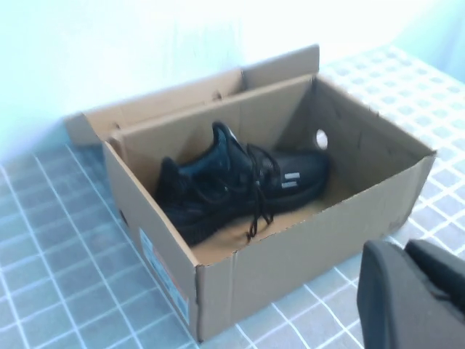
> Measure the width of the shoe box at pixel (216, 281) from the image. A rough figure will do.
34 cm
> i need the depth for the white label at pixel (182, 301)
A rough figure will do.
45 cm
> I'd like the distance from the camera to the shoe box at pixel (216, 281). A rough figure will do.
39 cm
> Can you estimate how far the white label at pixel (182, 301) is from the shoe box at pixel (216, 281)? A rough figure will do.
7 cm
